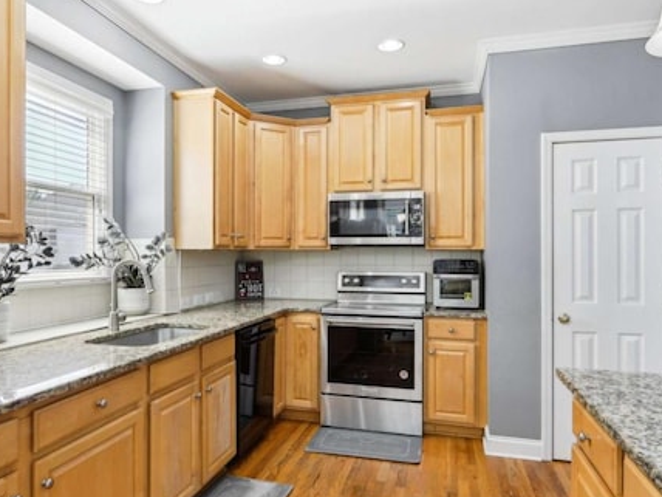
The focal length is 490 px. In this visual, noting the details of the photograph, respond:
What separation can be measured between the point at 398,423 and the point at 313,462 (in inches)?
29.8

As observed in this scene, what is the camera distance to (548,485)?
281 cm

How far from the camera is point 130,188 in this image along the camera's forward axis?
3286mm

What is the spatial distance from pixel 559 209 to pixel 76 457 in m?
2.90

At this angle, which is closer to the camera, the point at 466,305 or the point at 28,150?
the point at 28,150

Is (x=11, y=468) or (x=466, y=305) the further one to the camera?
(x=466, y=305)

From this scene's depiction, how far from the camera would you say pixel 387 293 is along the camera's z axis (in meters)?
4.05

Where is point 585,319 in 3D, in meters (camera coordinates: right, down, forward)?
(1.56, 0.44, 3.10)

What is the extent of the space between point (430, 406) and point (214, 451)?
1.61 m

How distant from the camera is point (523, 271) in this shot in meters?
3.19

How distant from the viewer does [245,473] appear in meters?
2.82

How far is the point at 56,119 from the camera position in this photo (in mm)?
2754

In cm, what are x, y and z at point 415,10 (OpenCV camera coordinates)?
(47, -134, 278)

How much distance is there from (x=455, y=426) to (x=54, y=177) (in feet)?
10.1

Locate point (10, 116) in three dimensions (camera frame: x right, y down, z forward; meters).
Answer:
(-1.14, -0.47, 1.66)

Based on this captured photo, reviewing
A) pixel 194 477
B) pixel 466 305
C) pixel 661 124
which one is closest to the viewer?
pixel 194 477

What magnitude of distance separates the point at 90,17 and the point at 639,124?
320 cm

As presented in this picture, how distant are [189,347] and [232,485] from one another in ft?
3.08

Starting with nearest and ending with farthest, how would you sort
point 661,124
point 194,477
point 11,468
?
point 11,468 < point 194,477 < point 661,124

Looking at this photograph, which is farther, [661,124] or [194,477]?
[661,124]

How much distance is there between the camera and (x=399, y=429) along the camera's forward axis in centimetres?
348

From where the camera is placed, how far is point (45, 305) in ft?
8.55

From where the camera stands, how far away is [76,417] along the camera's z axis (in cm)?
160
